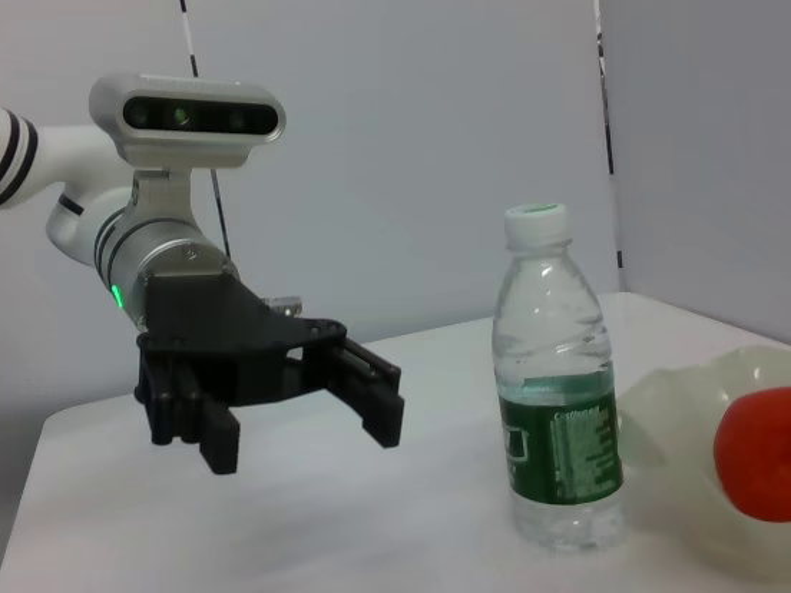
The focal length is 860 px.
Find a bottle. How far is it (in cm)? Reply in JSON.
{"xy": [550, 341], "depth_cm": 43.2}
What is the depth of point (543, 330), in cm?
43.3
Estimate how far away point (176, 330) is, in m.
0.364
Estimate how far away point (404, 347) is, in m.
0.846
